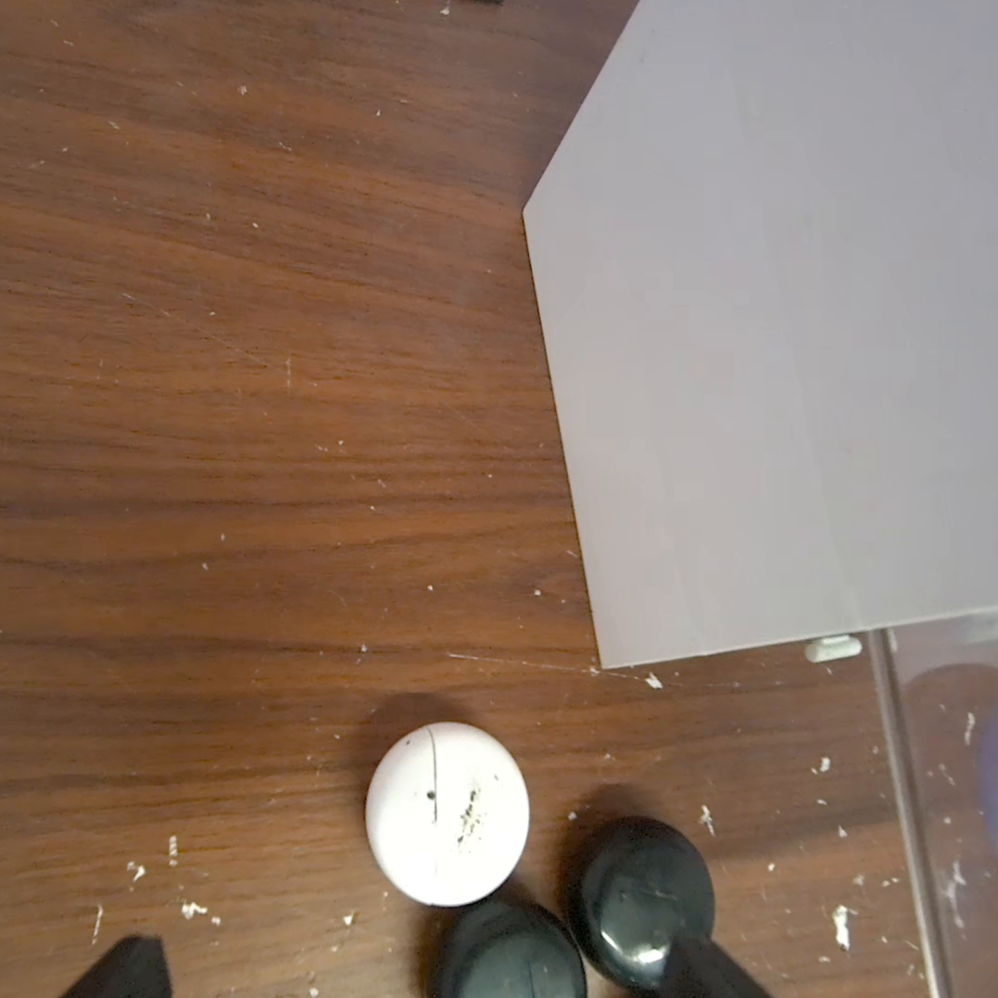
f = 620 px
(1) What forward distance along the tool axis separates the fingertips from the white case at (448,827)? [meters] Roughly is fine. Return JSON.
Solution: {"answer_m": 0.07}
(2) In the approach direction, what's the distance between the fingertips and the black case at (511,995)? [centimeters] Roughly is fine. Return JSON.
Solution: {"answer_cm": 4}
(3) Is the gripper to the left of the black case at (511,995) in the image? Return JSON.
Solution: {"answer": true}
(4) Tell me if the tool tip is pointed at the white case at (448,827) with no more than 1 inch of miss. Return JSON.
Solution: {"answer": false}
